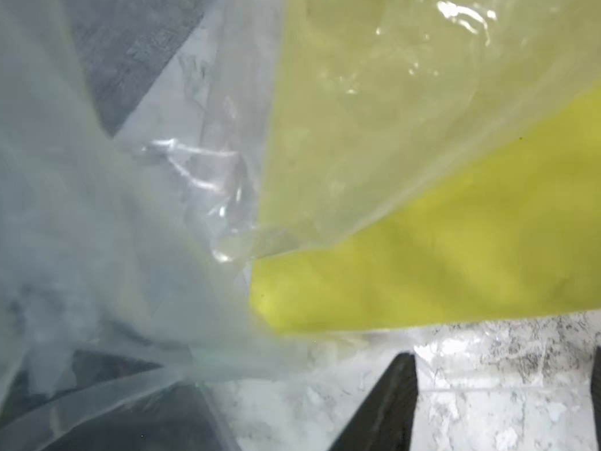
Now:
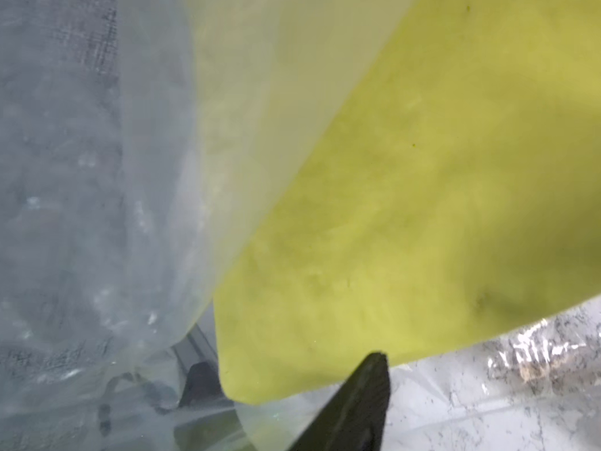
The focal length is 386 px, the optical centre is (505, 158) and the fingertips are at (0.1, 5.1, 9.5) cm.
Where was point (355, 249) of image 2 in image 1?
[443, 213]
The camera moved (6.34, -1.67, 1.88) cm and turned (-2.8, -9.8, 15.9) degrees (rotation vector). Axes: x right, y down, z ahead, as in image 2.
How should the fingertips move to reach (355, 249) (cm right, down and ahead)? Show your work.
Same point in image 1: (443, 213)
Lens distortion: small
Without the rotation = (443, 213) rotated by (2.8, 9.8, -15.9) degrees = (523, 199)
Shift in x = 523 - 355 = 168 px
Pixels from centre = 523 - 505 = 18 px
Depth = (focal length * move right - pixels from centre * move ahead) / shift = (386 * 6.34 - 18 * 1.88) / 168 = (2447.24 - 33.84) / 168 = 2413.4 / 168 = 14.4 cm
Right of the camera ≈ -5.6 cm
Down from the camera ≈ 3.2 cm
From the fingertips = (right, down, depth) - fingertips = (-5.6, 3.2, 14.4) - (0.1, 5.1, 9.5) = (-5.7, -1.9, 4.9) cm
Between the fingers? no
